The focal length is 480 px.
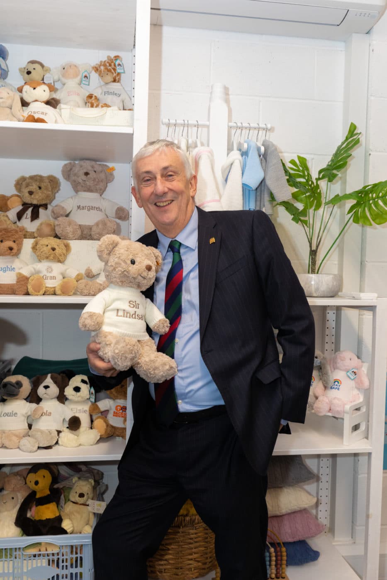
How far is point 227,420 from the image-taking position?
1.34 m

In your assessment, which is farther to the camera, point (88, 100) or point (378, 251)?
point (378, 251)

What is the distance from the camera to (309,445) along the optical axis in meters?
1.64

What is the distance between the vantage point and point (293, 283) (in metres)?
1.31

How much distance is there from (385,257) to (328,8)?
3.33 feet

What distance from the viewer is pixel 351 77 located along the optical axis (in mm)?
2008

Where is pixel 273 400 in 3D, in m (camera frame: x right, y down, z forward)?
(0.22, 0.30, 1.30)

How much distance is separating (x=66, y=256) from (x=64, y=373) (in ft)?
1.42

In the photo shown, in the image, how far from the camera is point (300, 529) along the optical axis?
5.87 ft

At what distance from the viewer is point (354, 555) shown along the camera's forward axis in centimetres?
207

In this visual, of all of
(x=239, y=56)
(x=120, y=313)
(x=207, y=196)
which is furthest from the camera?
(x=239, y=56)

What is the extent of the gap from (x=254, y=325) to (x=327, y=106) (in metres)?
1.24

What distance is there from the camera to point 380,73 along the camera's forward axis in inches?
78.9

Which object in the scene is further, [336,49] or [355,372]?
[336,49]

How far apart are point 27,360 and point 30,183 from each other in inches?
26.1

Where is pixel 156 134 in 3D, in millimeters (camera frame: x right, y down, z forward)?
(-152, -643, 1969)

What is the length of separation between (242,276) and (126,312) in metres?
0.33

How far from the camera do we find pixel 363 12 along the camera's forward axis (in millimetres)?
1854

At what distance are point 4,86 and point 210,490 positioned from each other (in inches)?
60.4

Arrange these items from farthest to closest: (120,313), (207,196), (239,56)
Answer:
(239,56), (207,196), (120,313)

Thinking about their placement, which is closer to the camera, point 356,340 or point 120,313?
point 120,313

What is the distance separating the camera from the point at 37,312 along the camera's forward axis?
1913mm

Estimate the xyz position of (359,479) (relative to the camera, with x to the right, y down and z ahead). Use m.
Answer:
(0.72, 0.82, 2.07)
